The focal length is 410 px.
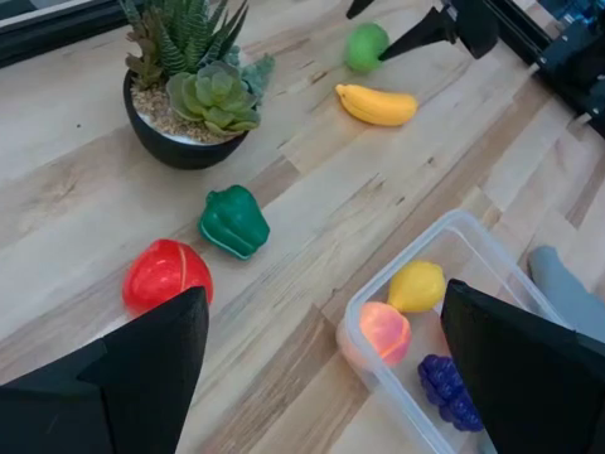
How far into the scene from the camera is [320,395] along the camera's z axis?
315 millimetres

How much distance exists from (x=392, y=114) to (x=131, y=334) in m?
0.419

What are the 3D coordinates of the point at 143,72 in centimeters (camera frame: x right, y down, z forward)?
(-11.7, -11.3, 29.5)

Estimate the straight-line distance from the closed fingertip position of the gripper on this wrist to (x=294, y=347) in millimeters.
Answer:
226

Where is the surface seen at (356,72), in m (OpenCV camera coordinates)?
(0.063, -0.184, 0.490)

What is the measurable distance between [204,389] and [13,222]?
0.595ft

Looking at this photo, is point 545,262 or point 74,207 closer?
point 74,207

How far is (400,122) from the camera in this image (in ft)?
1.516

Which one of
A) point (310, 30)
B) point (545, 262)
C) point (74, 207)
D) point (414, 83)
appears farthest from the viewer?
point (414, 83)

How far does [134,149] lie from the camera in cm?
34.0

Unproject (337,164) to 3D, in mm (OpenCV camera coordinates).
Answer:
(35, -63, 419)

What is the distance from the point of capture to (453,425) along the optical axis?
344mm

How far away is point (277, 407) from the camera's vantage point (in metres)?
0.299

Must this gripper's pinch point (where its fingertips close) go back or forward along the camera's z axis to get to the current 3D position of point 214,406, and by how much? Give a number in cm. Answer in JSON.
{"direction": "forward", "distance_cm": 17.3}

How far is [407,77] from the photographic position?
0.525m

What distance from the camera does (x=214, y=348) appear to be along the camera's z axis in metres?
0.299

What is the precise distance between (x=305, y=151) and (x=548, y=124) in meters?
0.410

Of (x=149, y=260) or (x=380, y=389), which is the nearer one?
(x=149, y=260)

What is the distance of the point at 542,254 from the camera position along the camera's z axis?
46.3cm

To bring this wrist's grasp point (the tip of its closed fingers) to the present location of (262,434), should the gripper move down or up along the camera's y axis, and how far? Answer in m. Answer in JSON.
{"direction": "down", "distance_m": 0.127}

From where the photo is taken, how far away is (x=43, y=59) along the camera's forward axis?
1.119 ft

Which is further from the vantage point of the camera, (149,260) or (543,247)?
(543,247)

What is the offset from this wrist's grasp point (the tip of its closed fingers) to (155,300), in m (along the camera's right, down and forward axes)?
(-0.099, 0.027, 0.145)

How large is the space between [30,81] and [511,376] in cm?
39.5

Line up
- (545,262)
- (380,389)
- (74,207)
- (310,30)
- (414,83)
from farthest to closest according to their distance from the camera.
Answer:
1. (414,83)
2. (310,30)
3. (545,262)
4. (380,389)
5. (74,207)

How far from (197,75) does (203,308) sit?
0.800 ft

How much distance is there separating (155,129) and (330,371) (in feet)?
0.752
